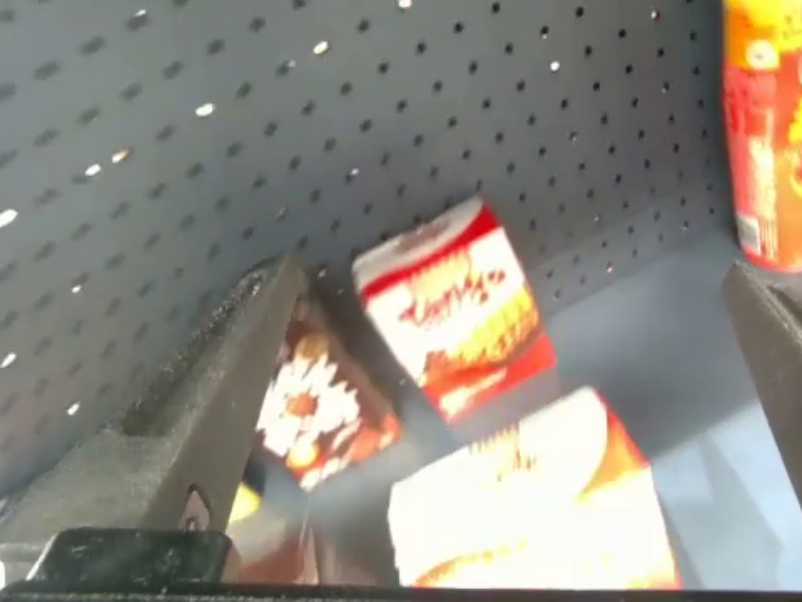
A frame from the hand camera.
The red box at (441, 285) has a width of 10 centimeters.
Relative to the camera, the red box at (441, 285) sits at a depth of 35 centimeters.
